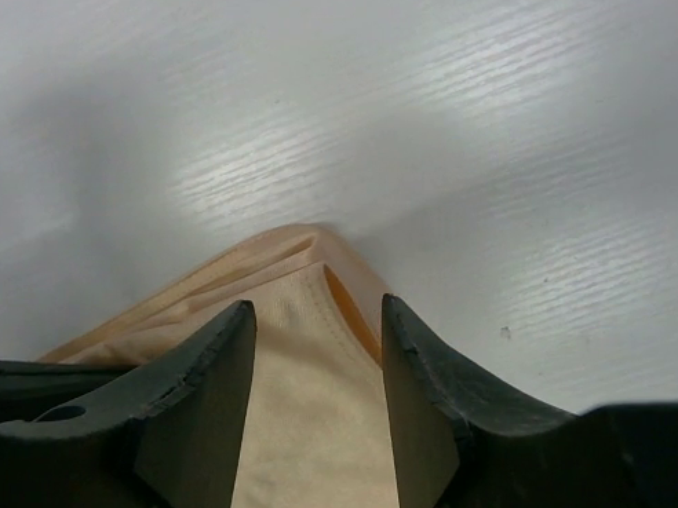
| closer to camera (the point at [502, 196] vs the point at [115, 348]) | the point at [502, 196] |
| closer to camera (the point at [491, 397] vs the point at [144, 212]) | the point at [491, 397] |
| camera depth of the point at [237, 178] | 0.213 meters |
